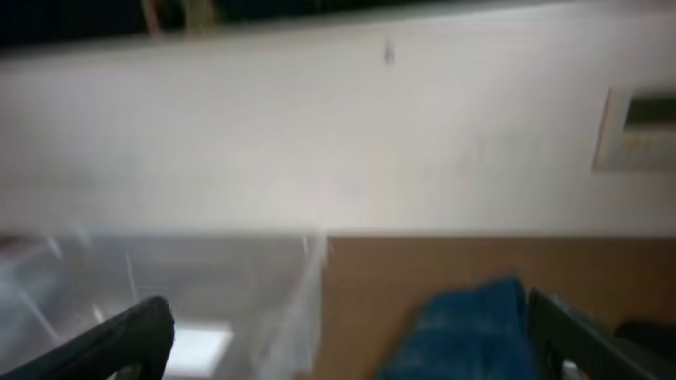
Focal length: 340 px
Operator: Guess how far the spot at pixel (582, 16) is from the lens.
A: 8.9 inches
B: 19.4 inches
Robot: B
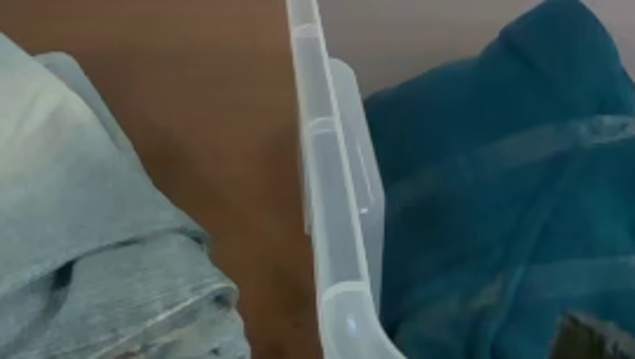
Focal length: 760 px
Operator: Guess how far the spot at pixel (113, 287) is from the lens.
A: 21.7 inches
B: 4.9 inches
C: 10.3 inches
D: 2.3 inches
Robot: C
